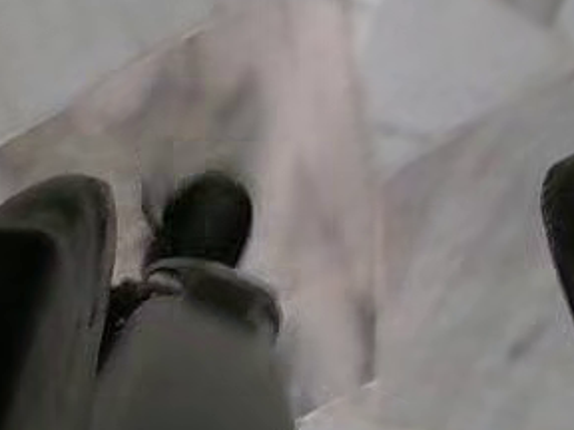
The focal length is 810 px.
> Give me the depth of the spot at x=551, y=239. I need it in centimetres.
That's 10.2cm.
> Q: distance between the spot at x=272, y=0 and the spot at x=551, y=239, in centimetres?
Straight line: 53.6cm.
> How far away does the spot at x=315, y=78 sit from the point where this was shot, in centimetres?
Close to 62.0cm.
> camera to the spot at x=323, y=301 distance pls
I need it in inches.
About 25.4in from the camera.
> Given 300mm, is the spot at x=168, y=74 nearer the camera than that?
no
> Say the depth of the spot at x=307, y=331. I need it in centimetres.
Roughly 64.9cm from the viewpoint.
